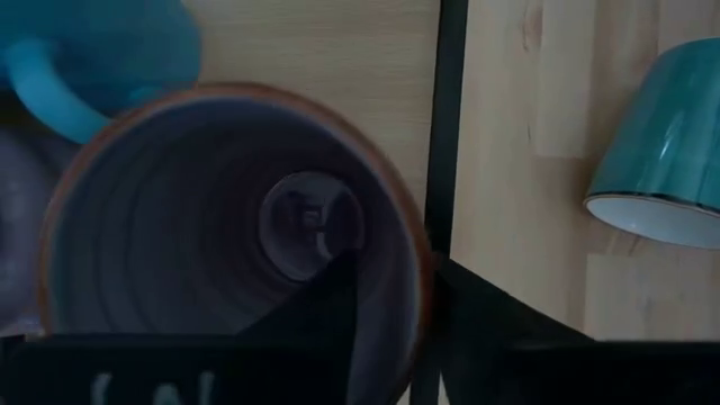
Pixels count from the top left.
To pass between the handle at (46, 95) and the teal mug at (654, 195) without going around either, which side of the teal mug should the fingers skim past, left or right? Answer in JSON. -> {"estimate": "left"}
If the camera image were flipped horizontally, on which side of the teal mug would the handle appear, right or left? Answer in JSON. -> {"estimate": "right"}
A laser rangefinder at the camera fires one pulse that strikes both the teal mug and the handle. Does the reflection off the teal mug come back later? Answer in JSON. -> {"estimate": "yes"}
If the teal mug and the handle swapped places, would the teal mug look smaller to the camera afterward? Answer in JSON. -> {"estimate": "no"}
